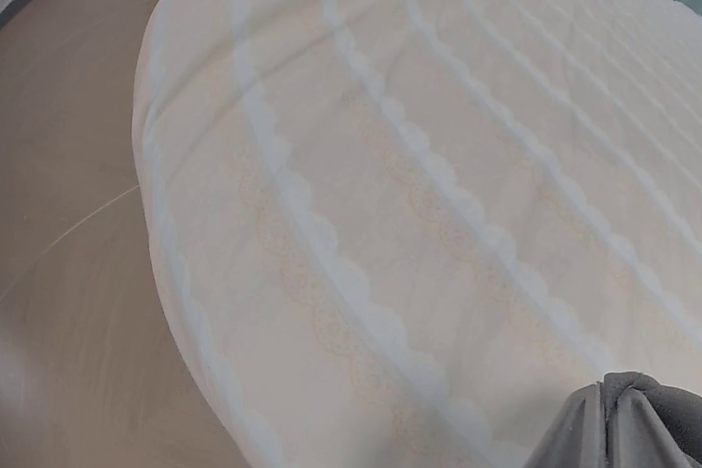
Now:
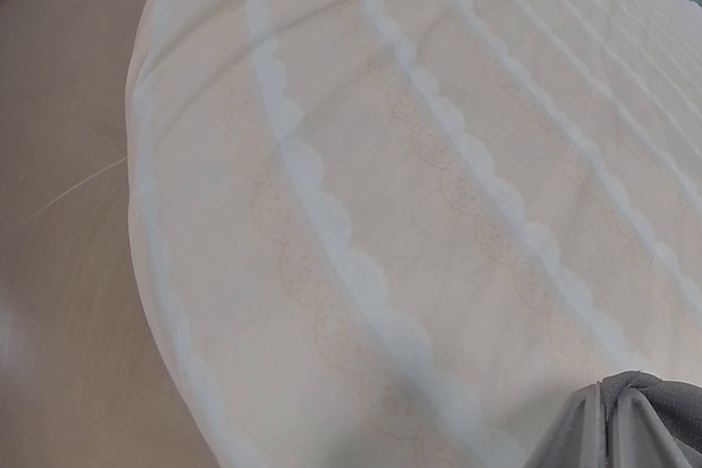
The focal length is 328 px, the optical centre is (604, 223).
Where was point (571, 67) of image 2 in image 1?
[531, 79]
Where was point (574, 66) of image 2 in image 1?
[534, 77]
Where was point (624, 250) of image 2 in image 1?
[579, 244]
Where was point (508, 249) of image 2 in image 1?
[470, 249]
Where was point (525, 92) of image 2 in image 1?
[485, 108]
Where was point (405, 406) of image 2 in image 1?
[386, 380]
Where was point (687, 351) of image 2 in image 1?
[643, 332]
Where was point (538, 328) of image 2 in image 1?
[498, 314]
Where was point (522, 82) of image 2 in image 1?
[483, 99]
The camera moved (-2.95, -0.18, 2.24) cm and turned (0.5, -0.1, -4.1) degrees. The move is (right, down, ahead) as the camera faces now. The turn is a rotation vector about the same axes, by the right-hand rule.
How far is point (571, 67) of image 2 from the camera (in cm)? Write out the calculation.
Match in image 1: (531, 79)
Lens distortion: too large to triangulate
Estimated depth ≈ 26.6 cm
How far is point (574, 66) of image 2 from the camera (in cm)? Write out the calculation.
Match in image 1: (534, 77)
Lens distortion: too large to triangulate
Estimated depth ≈ 26.9 cm
